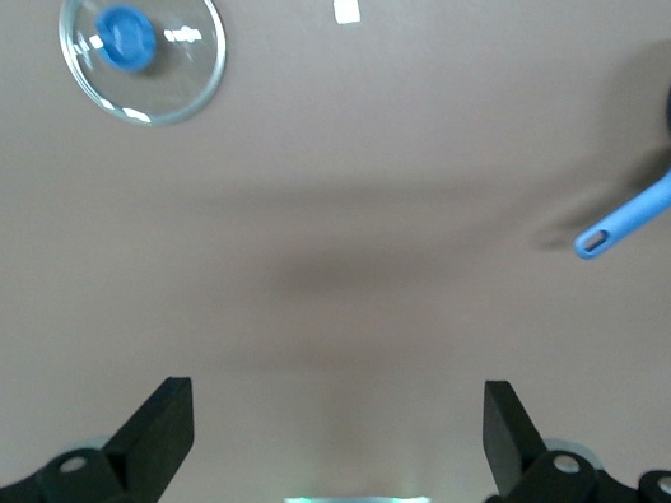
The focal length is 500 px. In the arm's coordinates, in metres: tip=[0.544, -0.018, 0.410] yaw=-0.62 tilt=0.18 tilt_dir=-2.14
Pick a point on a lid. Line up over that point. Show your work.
Lid: at (143, 38)
Spot straight below the gripper: (359, 161)
Offset right in the image ≈ -0.207 m
Offset up in the image ≈ 0.137 m
Image right, in the arm's axes = (cos(yaw), sin(yaw)) = (cos(-0.62), sin(-0.62)) = (0.814, -0.581)
Image up, in the arm's axes = (-sin(yaw), cos(yaw)) = (0.581, 0.814)
Move = offset right × image right + offset up × image up = -0.207 × (0.814, -0.581) + 0.137 × (0.581, 0.814) = (-0.089, 0.232) m
New position = tip + move = (0.544, -0.018) + (-0.089, 0.232) = (0.455, 0.214) m
Distance to move = √((-0.089)² + 0.232²) = 0.248 m
Lined up before the move (within 0.02 m)? 0.248 ≥ 0.02, so no
